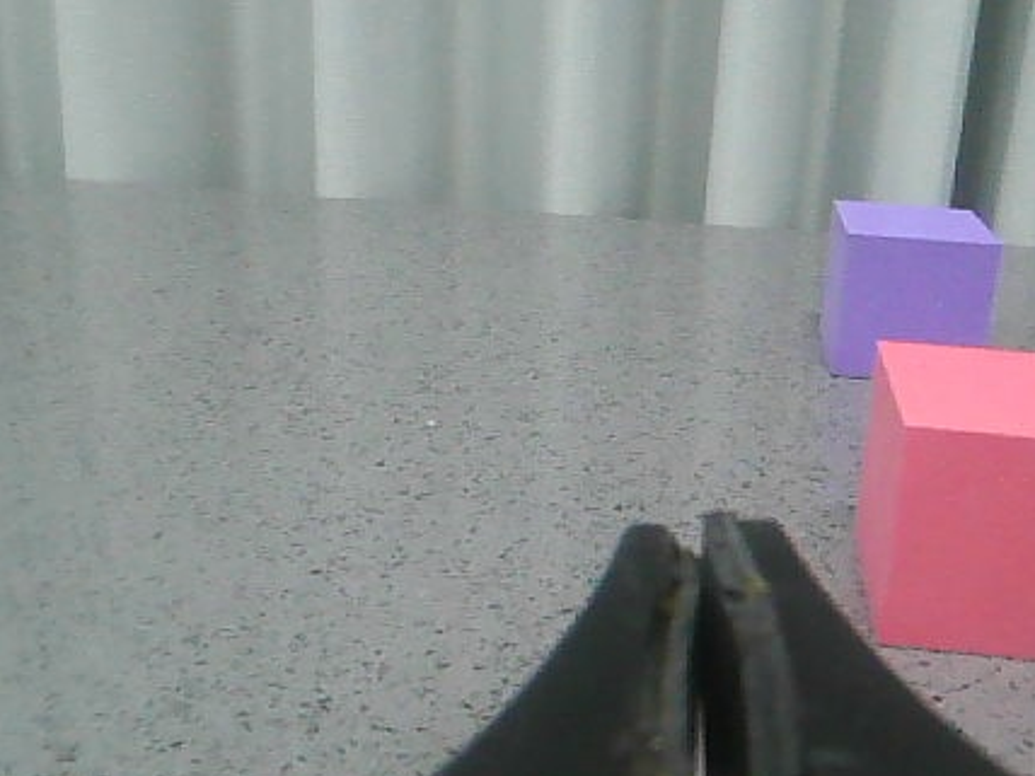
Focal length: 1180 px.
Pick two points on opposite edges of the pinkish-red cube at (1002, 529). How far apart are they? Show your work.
True size ≈ 8.1 cm
Edges: (990, 654), (1020, 354)
Size in pixels = √((1020 - 990)² + (654 - 354)²) = 301 px
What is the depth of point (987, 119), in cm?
71.6
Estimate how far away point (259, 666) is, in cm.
27.3
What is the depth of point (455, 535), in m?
0.34
